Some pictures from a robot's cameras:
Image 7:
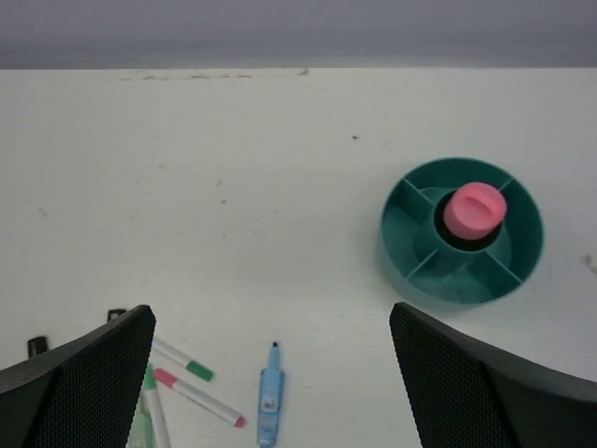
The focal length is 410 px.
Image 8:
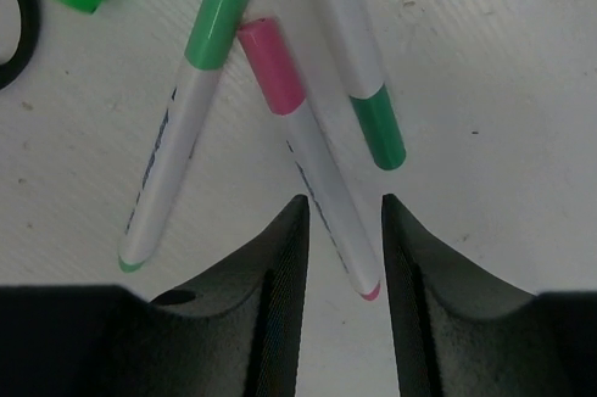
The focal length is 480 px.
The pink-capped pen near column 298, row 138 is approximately 0.5 inches in width.
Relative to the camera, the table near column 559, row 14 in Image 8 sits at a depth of 6.2 inches.
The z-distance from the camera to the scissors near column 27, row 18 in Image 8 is 5.6 inches.
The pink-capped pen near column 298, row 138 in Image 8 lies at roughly 6.8 inches from the camera.
